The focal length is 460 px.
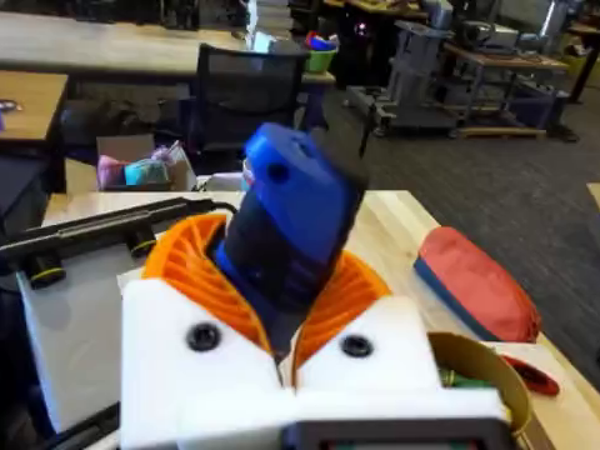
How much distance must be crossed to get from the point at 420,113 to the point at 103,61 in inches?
124.21

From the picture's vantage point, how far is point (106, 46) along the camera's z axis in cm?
219.7

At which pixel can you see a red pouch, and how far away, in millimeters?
[476,286], 716 millimeters

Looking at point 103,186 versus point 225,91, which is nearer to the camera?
point 103,186

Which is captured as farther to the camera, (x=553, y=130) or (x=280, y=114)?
(x=553, y=130)

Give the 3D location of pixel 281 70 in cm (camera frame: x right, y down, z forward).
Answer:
(-7.9, -66.1, 194.2)

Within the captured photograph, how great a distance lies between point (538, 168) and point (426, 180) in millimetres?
1219

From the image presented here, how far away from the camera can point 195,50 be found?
2370mm

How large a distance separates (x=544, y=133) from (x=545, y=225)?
2.172 metres

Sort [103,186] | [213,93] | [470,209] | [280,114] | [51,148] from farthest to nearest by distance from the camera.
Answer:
[470,209]
[280,114]
[213,93]
[51,148]
[103,186]

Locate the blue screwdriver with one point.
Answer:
[295, 225]

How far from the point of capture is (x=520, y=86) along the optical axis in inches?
195.62

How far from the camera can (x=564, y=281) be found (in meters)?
2.543

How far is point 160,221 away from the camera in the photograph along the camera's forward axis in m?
0.313

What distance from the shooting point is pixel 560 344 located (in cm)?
209.0

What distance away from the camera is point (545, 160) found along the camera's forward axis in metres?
4.185

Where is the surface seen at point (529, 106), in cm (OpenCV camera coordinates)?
(243.0, -125.9, 493.7)

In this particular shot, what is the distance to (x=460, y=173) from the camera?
11.979 ft

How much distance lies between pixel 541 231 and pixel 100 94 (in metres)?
3.104

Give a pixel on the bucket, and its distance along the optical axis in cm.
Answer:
[485,374], 54.5 cm
